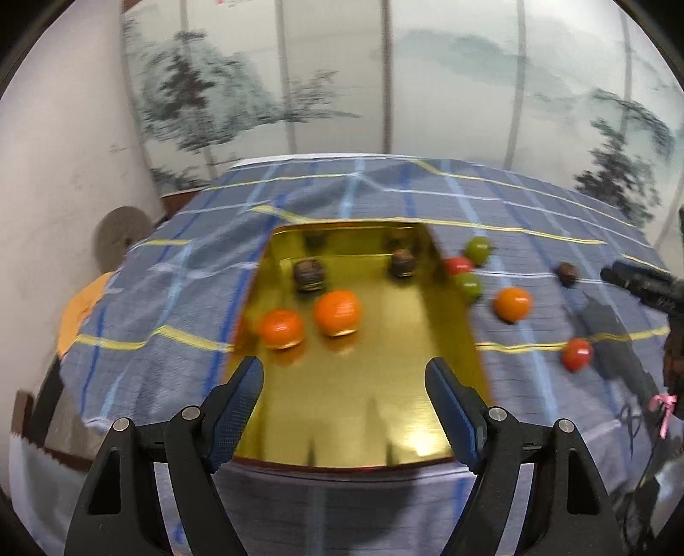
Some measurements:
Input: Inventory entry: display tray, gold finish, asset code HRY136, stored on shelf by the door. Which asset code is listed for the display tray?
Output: HRY136
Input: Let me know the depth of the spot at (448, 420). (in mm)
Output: About 80 mm
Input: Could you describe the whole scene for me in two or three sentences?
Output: A table covered in a blue-grey checked cloth holds a shiny gold tray with two orange round items and two dark ones inside. More round items in red, green, orange and dark brown lie on the cloth to the right of the tray. Behind the table are pale panels painted with misty trees, and part of another dark mechanical device shows at the right edge.
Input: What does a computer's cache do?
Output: It keeps frequently used data close at hand so it can be fetched faster.
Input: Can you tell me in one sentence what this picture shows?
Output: A gripper's two dark fingers reach toward a cloth-covered table with a shiny tray and several small round, fruit-like objects.
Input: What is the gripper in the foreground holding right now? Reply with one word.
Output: Nothing
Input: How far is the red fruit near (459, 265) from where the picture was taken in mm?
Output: About 260 mm
